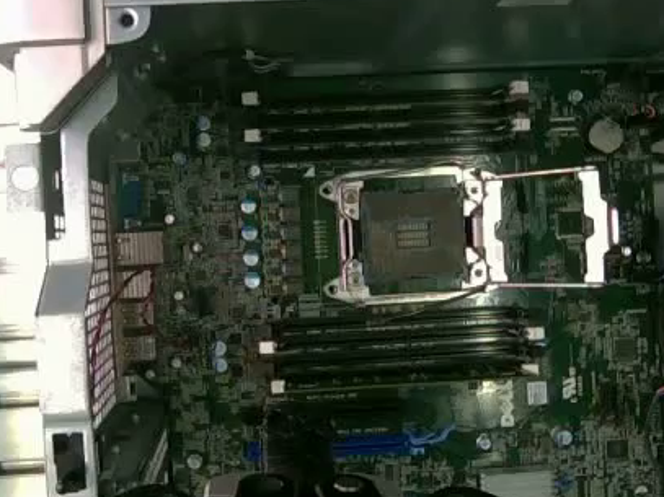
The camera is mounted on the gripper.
> Which one is more distant from the lens: the point at <544, 271> or the point at <82, 375>?
Options: the point at <82, 375> | the point at <544, 271>
the point at <544, 271>
> Between the point at <82, 375> and the point at <371, 281>, what's the distance?
Options: 34.6 centimetres | 19.4 centimetres
19.4 centimetres
> Which object, the point at <243, 315> or the point at <154, 35>, has more distance to the camera?
Options: the point at <243, 315> | the point at <154, 35>
the point at <243, 315>
> In this picture, how far from the camera is the point at <371, 281>?
Options: 36.5 centimetres | 70.7 centimetres | 136.8 centimetres
36.5 centimetres
> Which has the lower depth value, the point at <477, 461> or the point at <48, 23>?
Options: the point at <48, 23> | the point at <477, 461>
the point at <48, 23>
> Determine the distance from the point at <477, 461> to the point at <243, 315>.
Options: 22.3 centimetres | 15.7 centimetres
15.7 centimetres
> Distance of the point at <48, 23> relative to the point at <544, 271>?
Options: 15.8 centimetres | 29.1 centimetres | 53.6 centimetres | 8.6 centimetres
29.1 centimetres
